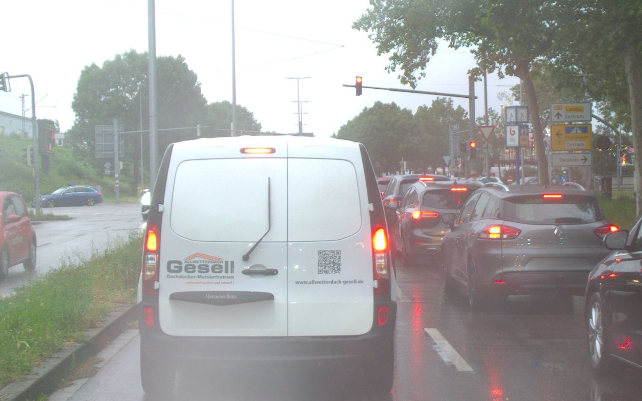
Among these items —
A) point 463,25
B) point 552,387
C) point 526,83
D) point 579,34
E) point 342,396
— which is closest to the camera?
point 342,396

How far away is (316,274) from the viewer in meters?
8.69

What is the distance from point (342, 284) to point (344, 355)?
0.46 meters

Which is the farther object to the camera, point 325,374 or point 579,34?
point 579,34

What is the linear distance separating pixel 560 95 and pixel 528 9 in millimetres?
9435

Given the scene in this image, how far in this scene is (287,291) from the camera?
28.6 ft

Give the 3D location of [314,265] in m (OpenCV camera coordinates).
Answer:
(-0.04, 0.42, 8.69)

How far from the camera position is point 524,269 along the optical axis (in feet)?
47.8

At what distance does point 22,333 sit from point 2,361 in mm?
1834

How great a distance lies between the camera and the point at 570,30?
1633 inches

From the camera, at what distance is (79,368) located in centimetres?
999

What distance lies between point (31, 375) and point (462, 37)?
41341 millimetres

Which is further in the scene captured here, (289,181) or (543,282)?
(543,282)

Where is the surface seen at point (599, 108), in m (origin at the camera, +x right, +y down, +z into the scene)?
(9.73, -3.19, 46.63)

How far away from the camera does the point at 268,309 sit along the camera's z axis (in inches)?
342

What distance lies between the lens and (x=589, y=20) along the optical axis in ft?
119

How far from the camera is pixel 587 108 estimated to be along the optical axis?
4664cm

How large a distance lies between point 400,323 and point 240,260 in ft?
3.70

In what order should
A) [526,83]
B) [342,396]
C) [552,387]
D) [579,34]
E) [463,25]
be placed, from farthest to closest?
[463,25]
[526,83]
[579,34]
[552,387]
[342,396]

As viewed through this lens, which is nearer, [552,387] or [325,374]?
[325,374]

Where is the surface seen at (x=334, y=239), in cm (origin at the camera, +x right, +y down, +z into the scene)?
(9, 25, 872)

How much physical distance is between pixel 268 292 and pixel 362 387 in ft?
2.80

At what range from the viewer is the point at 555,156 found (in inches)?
1842
